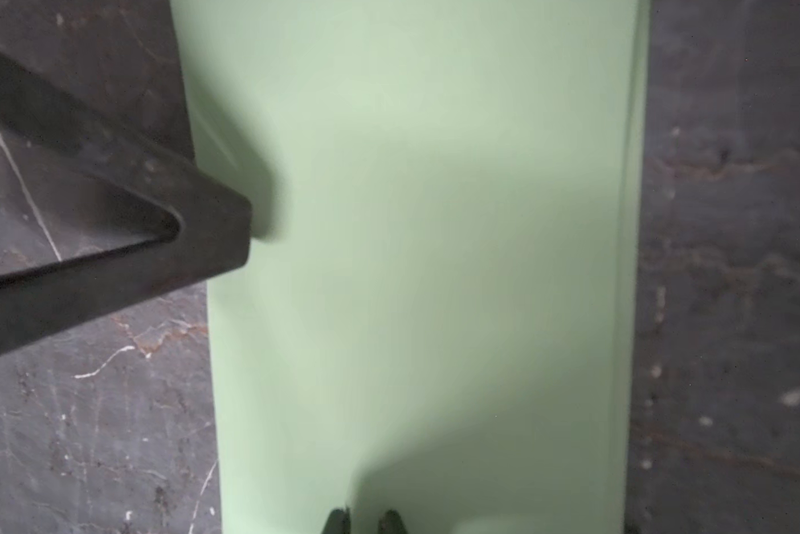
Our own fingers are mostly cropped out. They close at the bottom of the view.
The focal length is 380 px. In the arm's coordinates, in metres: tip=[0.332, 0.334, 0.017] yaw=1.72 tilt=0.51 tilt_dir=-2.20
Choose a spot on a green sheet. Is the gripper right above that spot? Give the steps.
Green sheet: pixel (416, 106)
Where the gripper would land: (367, 519)
Gap right in the picture ≈ 0.013 m
Gap up in the picture ≈ 0.090 m
Picture right, in the arm's axes = (cos(yaw), sin(yaw)) = (cos(1.72), sin(1.72)) = (-0.149, 0.989)
Picture up, in the arm's axes = (-sin(yaw), cos(yaw)) = (-0.989, -0.149)
Move = gap right * picture right + gap up * picture up = 0.013 * (-0.149, 0.989) + 0.090 * (-0.989, -0.149) = (-0.091, -0.001) m
New position = tip + move = (0.332, 0.334) + (-0.091, -0.001) = (0.241, 0.333) m
Distance to move = sqrt((-0.091)^2 + (-0.001)^2) = 0.091 m
Lined up (within 0.02 m)? 0.091 >= 0.02, so no
